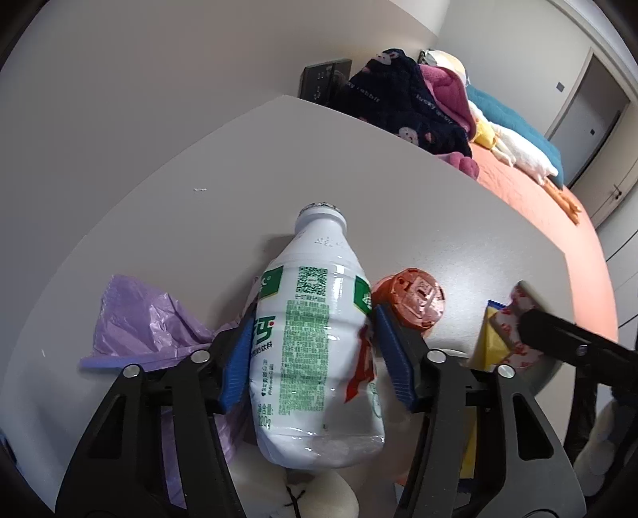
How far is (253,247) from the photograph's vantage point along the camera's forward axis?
0.16 meters

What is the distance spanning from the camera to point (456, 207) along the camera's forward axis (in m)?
0.23

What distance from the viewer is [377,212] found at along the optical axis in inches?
7.80

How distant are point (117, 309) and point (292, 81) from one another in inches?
13.99

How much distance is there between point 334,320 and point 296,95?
365 mm

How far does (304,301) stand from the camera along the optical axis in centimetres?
10.1

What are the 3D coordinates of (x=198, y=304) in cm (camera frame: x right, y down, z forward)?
(-7.3, 3.0, 13.3)

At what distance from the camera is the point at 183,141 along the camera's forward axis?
198mm

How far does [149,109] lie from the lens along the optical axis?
0.14 metres

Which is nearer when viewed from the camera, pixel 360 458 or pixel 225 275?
pixel 360 458

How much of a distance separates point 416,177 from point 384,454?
246mm

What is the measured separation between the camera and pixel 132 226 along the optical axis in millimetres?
151

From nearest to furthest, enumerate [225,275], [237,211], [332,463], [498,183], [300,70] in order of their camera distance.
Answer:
[332,463] < [225,275] < [237,211] < [300,70] < [498,183]

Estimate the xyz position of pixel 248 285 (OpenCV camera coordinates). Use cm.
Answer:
(-4.4, 1.9, 14.6)

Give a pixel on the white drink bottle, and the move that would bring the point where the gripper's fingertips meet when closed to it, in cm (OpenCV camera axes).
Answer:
[315,351], offset (-0.2, 0.3, -4.0)

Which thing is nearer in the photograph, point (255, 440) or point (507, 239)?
point (255, 440)

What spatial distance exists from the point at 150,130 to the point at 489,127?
1490 mm

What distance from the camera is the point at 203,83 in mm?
173
